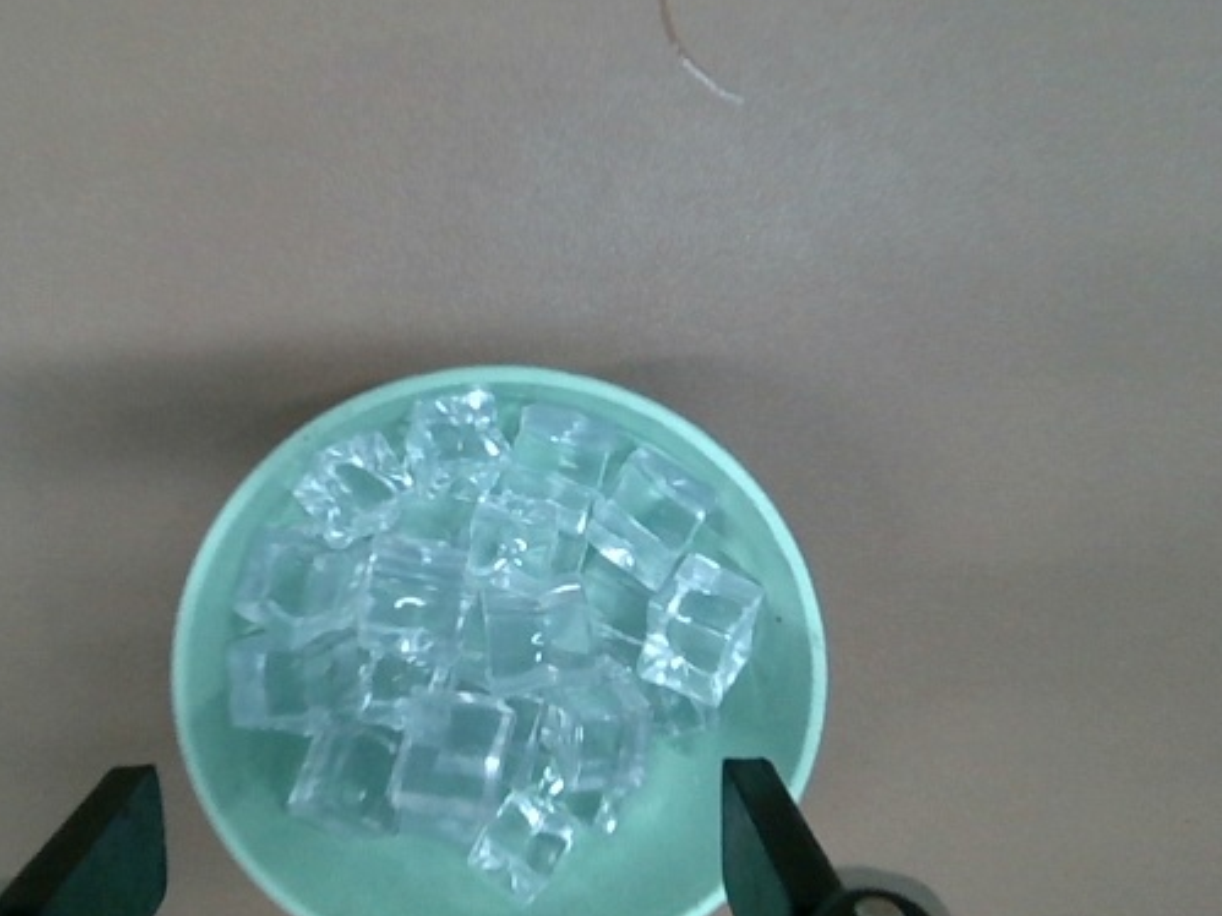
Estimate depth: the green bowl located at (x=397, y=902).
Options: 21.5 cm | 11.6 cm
21.5 cm
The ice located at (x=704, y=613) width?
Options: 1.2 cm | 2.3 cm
2.3 cm
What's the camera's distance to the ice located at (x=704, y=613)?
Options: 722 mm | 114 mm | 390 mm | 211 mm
211 mm
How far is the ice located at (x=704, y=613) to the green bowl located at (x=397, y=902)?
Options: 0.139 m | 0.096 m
0.096 m
